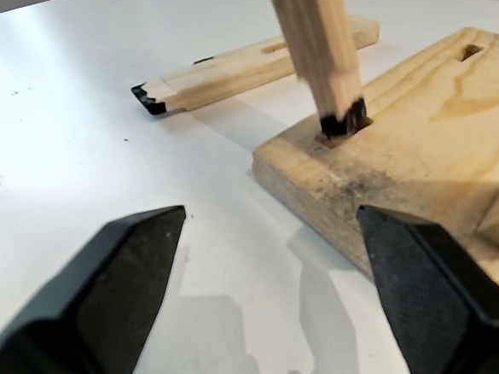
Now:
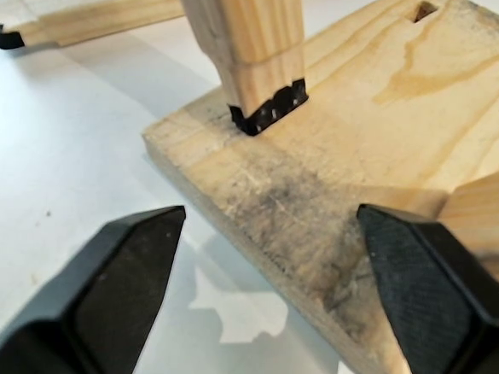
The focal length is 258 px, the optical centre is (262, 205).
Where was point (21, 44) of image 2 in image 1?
[164, 110]
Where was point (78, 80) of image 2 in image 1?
[201, 131]
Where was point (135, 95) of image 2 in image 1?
[240, 138]
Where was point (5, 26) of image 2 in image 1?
[156, 99]
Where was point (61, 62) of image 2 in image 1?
[188, 120]
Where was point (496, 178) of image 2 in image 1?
out of view
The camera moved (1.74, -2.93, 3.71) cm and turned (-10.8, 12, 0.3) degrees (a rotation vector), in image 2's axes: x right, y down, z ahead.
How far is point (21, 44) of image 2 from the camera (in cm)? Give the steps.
In image 1: (164, 110)
Lens distortion: small
Without the rotation = (164, 110) rotated by (10.8, -12, -0.3) degrees = (80, 34)
Shift in x = 80 - 21 = 59 px
Pixels from centre = 80 - 262 = -182 px
Depth = (focal length * move right - pixels from centre * move ahead) / shift = (258 * 1.74 - (-182) * 3.71) / 59 = (448.92 - (-675.22)) / 59 = 1124.14 / 59 = 19.1 cm
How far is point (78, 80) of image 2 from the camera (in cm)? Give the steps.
In image 1: (201, 131)
Lens distortion: small
Without the rotation = (201, 131) rotated by (10.8, -12, -0.3) degrees = (131, 66)
Shift in x = 131 - 78 = 53 px
Pixels from centre = 131 - 262 = -131 px
Depth = (focal length * move right - pixels from centre * move ahead) / shift = (258 * 1.74 - (-131) * 3.71) / 53 = (448.92 - (-486.01)) / 53 = 934.93 / 53 = 17.6 cm
